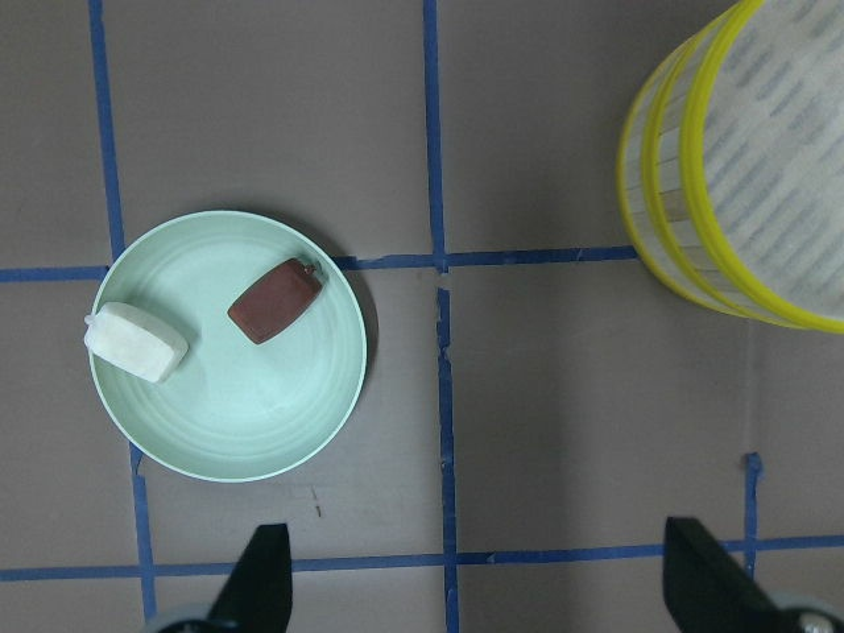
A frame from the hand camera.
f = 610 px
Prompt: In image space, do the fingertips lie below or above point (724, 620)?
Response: above

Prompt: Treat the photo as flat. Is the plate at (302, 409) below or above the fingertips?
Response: above

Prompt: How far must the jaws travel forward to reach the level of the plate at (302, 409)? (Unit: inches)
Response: 12.0 in

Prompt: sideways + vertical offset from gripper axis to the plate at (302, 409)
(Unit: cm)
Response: 10.9 cm left, 4.7 cm down

